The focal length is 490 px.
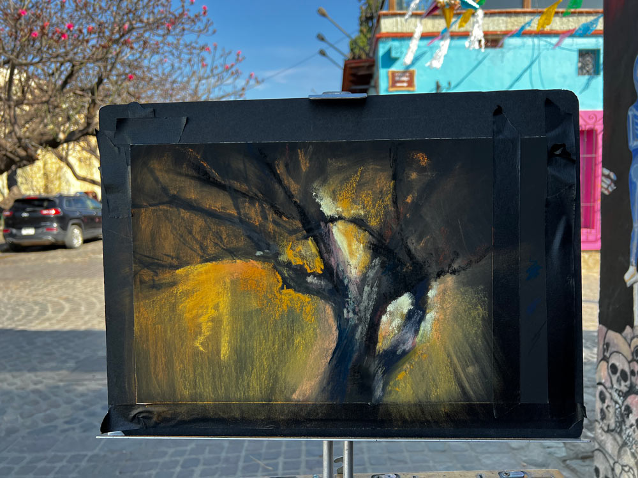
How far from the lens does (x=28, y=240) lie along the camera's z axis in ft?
48.3

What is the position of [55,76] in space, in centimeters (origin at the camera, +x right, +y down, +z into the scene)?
(-667, -413, 1240)

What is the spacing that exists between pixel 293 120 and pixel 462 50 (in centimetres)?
1123

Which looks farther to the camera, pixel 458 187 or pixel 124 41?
pixel 124 41

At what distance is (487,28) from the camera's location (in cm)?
1109

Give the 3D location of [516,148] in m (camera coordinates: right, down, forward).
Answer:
(0.50, -0.23, 1.25)

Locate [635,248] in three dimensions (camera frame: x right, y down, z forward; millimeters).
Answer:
(1327, 39, 2049)

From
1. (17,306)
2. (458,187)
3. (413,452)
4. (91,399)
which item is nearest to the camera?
(458,187)

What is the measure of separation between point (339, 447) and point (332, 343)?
2403 millimetres

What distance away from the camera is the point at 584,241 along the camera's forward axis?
10.3 m

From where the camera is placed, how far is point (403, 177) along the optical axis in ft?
4.26

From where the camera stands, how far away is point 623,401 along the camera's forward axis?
217 centimetres

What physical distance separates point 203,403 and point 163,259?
0.41 m

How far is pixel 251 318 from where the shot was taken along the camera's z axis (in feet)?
4.42

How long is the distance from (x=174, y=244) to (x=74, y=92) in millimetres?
13506

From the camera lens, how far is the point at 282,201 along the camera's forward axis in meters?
1.32

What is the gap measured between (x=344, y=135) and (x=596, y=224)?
10.9m

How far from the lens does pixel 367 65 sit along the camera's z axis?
14109 mm

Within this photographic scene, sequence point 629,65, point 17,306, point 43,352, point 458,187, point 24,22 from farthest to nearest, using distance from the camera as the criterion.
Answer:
point 24,22, point 17,306, point 43,352, point 629,65, point 458,187

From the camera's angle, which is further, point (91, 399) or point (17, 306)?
point (17, 306)

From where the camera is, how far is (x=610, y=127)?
7.35ft

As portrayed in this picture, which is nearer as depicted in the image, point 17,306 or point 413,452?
point 413,452

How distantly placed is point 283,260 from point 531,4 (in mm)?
12316
